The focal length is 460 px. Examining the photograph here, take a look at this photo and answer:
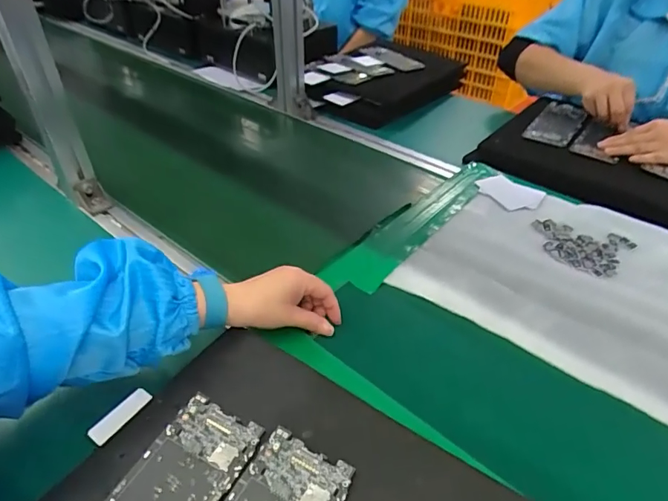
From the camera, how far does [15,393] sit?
339mm

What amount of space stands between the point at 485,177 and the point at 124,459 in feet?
1.973

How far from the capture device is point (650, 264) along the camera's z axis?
0.561 meters

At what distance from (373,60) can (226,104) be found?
1.179 feet

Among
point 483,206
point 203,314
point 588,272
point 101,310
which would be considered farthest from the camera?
point 483,206

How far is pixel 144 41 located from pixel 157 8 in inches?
4.08

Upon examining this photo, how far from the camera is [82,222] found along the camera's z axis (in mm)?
684

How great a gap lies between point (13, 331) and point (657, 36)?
0.999m

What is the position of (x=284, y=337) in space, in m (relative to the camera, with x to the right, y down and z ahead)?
(-0.049, 0.087, 0.464)

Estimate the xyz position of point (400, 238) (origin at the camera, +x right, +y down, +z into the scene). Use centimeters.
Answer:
(8.7, -1.6, 60.8)

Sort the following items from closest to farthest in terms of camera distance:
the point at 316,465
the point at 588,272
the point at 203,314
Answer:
the point at 316,465 → the point at 203,314 → the point at 588,272

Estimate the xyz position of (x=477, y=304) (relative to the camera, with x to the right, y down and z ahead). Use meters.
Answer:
(0.159, 0.060, 0.517)

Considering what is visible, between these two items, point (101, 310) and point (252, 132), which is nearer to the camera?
point (101, 310)

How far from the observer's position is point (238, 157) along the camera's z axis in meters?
0.901

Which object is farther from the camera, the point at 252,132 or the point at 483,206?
the point at 252,132

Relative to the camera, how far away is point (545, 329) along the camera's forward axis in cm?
49.3

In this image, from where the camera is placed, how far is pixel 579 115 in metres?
0.801

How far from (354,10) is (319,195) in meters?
0.910

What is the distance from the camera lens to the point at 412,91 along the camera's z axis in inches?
35.09

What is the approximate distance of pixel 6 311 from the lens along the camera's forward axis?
0.343 meters

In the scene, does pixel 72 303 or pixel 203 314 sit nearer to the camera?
pixel 72 303

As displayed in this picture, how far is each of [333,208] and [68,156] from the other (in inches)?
16.17

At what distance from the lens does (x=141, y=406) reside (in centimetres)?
40.8
